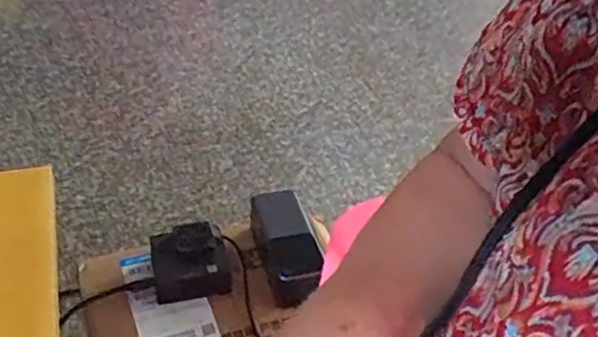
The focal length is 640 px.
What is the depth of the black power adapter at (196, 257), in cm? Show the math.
Opposite edges: (152, 269), (227, 256)
Actual size ≈ 8.0 cm
Size in pixels = √((227 - 152)² + (269 - 256)²) = 76 px
Depth = focal length × actual size / size in pixels = 640 × 8.0 / 76 = 67.4 cm
